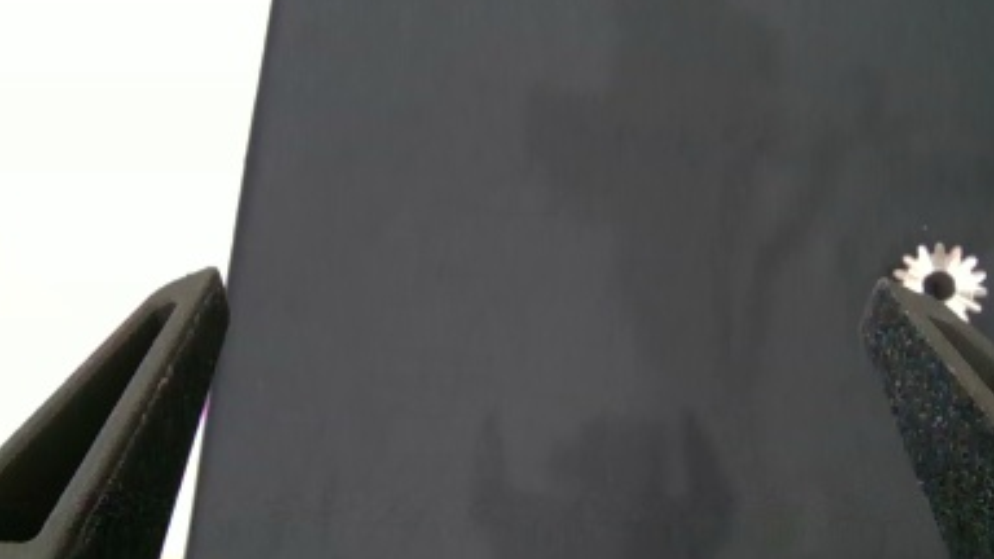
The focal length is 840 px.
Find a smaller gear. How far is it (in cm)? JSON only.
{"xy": [938, 273], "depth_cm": 40.5}
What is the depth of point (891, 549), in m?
0.420
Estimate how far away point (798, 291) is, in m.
0.438
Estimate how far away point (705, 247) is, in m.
0.448
